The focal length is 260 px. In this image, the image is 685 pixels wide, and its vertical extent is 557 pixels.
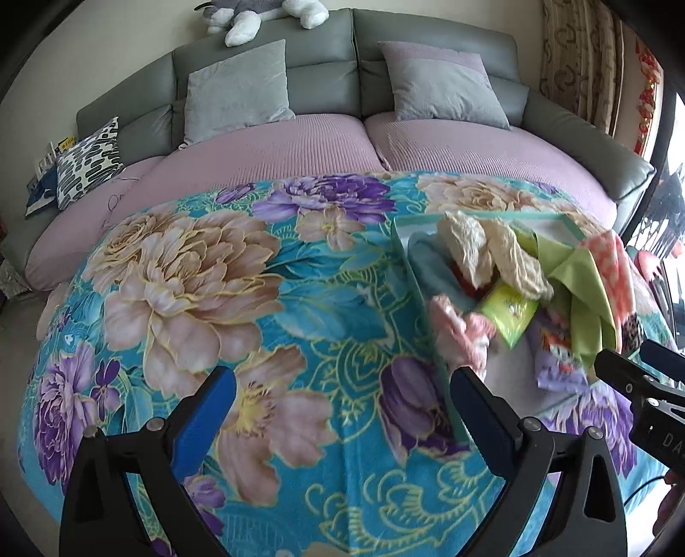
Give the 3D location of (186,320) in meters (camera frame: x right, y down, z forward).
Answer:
(-0.165, 0.027, 0.245)

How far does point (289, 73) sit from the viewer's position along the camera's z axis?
68.7 cm

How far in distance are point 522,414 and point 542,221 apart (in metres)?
0.28

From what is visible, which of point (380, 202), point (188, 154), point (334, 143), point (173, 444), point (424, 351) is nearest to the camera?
point (173, 444)

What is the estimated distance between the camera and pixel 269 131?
605 mm

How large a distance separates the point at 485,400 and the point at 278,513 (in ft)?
0.53

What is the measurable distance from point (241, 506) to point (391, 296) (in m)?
0.23

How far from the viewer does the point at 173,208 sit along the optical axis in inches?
15.52

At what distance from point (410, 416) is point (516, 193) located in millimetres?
411

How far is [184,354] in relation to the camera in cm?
22.2

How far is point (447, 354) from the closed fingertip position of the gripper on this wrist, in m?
0.08

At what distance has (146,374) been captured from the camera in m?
0.20

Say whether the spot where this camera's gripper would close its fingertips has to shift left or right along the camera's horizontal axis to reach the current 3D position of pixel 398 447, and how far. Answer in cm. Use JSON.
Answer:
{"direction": "right", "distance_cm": 4.2}

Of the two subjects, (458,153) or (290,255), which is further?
(458,153)

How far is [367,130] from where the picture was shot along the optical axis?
0.73m

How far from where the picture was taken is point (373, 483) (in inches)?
5.87

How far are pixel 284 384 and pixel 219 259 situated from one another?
0.593 ft

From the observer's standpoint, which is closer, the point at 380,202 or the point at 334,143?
the point at 380,202

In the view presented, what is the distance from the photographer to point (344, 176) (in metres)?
0.41

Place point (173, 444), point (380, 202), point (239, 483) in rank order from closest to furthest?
point (173, 444)
point (239, 483)
point (380, 202)

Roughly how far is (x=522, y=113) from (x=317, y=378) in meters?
1.27

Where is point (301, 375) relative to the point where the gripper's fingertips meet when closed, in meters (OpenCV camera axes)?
(-0.032, 0.031, 0.075)

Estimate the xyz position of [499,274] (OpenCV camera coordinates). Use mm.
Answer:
(141, -19, 204)

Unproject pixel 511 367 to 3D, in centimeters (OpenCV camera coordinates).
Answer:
(14.9, 6.4, 18.9)

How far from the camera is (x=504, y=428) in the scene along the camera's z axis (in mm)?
63

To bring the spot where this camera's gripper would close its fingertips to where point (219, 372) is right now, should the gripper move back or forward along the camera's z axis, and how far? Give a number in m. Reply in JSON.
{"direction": "back", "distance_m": 0.031}

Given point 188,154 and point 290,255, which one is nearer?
point 290,255
